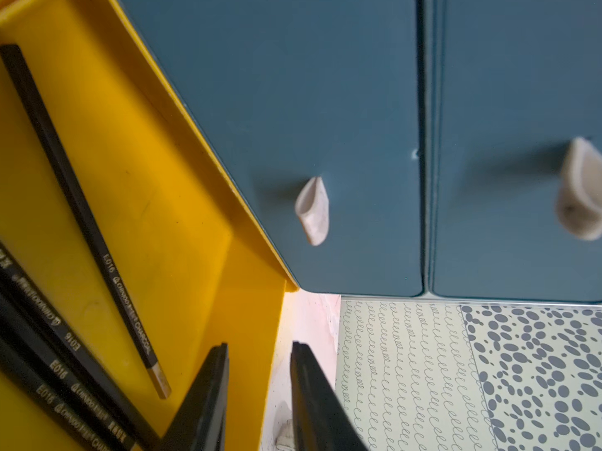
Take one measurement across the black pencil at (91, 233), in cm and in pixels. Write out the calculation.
Physical span ≈ 17.5 cm
Edge pixels: (7, 45), (165, 398)
Span in pixels = √((165 − 7)² + (398 − 45)²) = 387 px
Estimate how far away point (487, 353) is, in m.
0.573
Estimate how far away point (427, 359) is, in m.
0.602
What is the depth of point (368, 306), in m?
0.735
